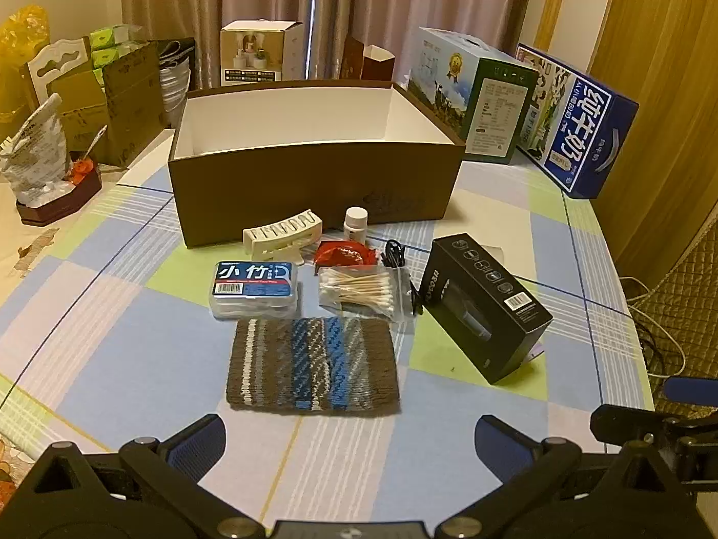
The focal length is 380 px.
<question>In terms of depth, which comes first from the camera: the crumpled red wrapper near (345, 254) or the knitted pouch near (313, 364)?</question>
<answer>The knitted pouch is nearer the lens.</answer>
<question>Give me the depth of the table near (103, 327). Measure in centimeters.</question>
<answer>I'd estimate 33.9 centimeters.</answer>
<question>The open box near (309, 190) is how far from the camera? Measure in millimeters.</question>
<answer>About 411 millimeters.</answer>
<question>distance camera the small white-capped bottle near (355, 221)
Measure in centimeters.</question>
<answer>Approximately 42.3 centimeters.</answer>
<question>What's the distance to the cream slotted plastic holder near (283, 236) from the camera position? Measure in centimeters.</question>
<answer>Around 39.2 centimeters.</answer>
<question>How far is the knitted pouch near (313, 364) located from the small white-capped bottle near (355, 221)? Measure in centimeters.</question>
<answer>Roughly 18.8 centimeters.</answer>
